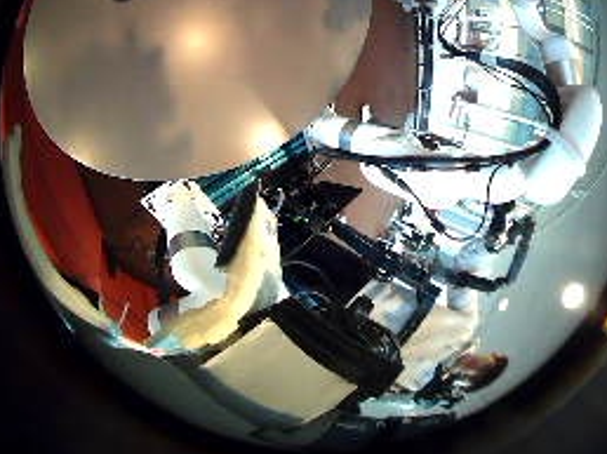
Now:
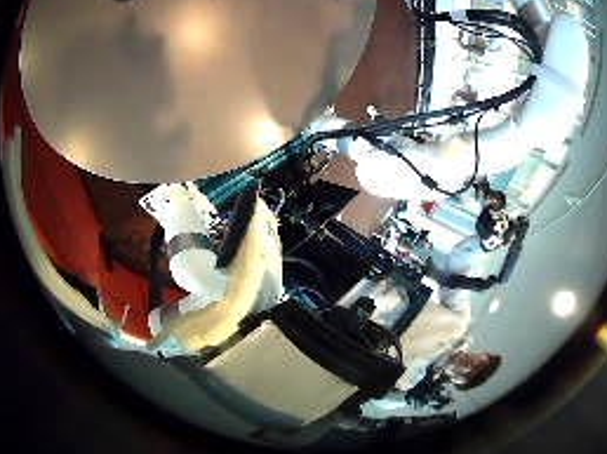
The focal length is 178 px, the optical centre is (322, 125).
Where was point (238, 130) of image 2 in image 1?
[239, 130]
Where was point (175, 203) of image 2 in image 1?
[177, 203]
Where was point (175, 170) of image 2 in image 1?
[176, 168]
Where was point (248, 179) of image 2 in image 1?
[250, 179]
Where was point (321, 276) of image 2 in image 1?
[325, 278]
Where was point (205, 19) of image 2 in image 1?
[205, 20]
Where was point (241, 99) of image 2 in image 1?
[241, 100]
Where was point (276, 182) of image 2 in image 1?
[278, 182]
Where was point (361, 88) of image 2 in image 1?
[359, 88]
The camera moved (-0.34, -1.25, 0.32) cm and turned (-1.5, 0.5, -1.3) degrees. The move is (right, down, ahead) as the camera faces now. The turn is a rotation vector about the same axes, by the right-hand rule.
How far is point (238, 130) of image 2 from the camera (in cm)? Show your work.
Same point in image 1: (239, 130)
Lens distortion: small
Without the rotation = (239, 130) rotated by (1.5, -0.5, 1.3) degrees = (237, 123)
Shift in y = 123 − 130 = -7 px, too small to triangulate
Depth ≈ 31.9 cm
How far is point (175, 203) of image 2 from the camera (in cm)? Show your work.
Same point in image 1: (177, 203)
Lens distortion: too large to triangulate
Depth ≈ 28.7 cm
